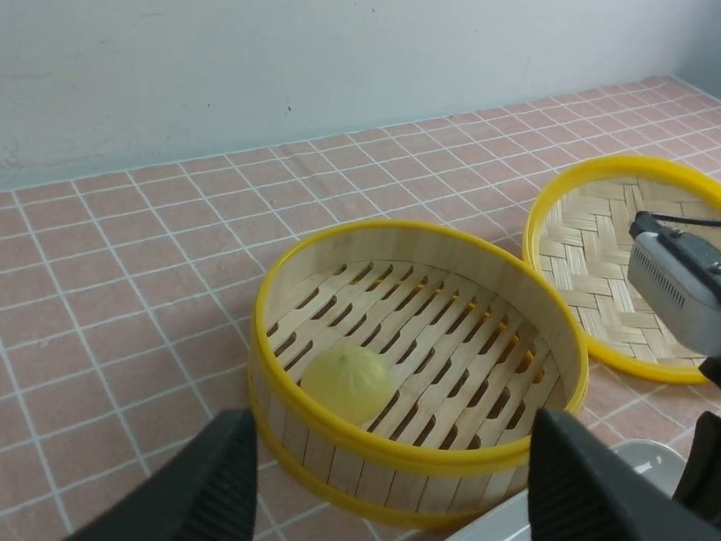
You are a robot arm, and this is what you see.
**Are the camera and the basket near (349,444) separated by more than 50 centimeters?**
no

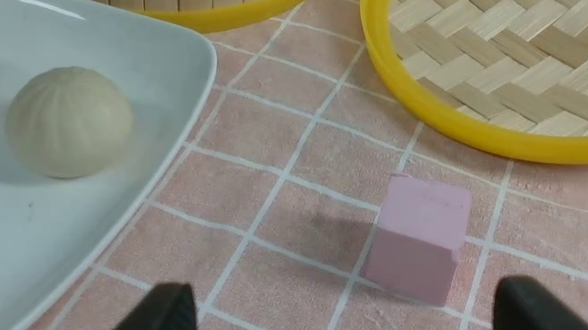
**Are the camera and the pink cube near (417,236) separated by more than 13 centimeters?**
yes

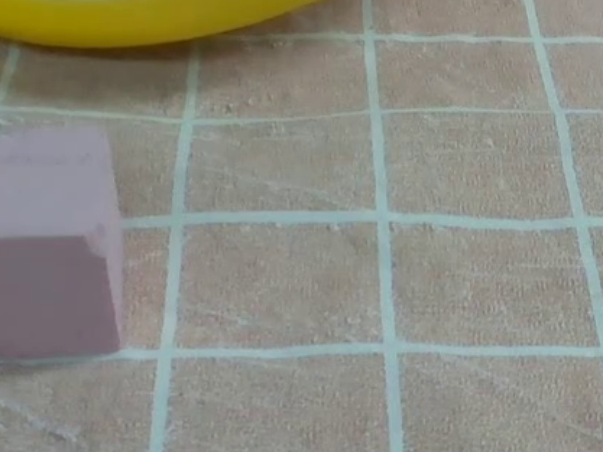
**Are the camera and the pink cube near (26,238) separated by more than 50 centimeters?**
no

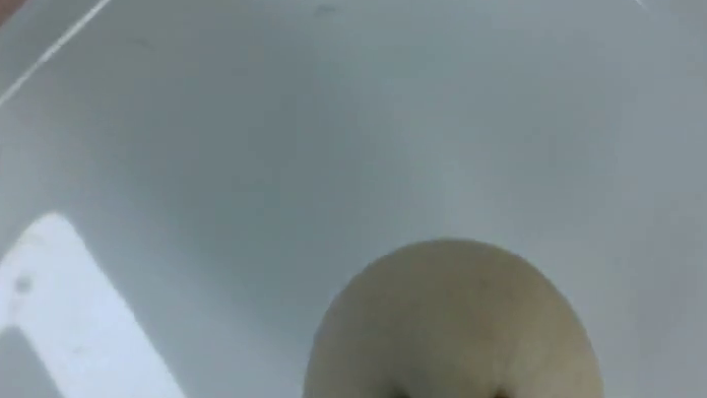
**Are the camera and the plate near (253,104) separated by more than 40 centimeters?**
no

